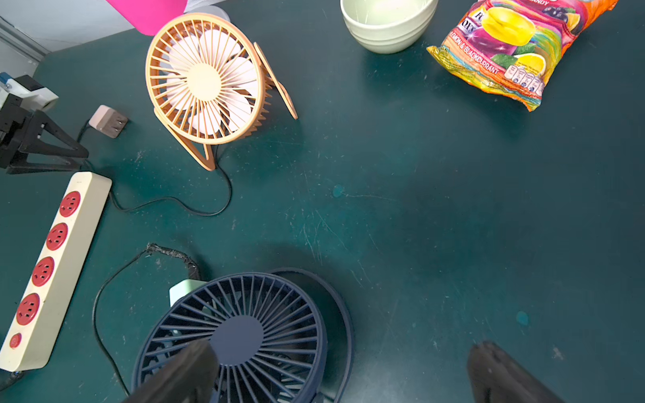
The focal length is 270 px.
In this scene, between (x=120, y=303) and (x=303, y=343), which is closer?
(x=303, y=343)

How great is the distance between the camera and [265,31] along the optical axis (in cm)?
47.1

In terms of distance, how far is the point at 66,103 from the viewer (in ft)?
1.936

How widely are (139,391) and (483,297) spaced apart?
262 millimetres

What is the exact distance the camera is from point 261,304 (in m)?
0.233

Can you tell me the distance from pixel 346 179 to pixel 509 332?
213mm

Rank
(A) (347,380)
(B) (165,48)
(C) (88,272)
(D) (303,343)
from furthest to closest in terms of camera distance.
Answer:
(C) (88,272), (B) (165,48), (A) (347,380), (D) (303,343)

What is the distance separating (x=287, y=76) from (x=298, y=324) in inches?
13.27

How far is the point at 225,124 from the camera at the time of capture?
13.11 inches

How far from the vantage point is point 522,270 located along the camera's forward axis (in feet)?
0.779

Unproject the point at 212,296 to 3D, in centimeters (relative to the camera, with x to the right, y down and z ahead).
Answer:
(-9.2, 7.5, 22.9)

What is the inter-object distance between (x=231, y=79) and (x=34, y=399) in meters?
0.448

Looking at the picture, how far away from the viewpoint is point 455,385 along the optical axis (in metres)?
0.224

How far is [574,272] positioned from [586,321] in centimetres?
3.8

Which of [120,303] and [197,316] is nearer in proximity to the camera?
[197,316]

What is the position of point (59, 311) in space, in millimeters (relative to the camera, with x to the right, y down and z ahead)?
(-354, 139, 379)

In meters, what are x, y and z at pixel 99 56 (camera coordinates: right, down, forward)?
(-0.484, -0.294, 0.614)

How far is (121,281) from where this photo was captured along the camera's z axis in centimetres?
37.8

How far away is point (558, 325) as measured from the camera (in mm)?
216

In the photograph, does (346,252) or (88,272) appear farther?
(88,272)

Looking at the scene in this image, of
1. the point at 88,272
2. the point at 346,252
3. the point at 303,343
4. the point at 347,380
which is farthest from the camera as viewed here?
the point at 88,272

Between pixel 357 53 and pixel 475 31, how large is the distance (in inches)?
6.19

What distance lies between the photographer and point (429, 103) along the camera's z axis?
1.065 feet
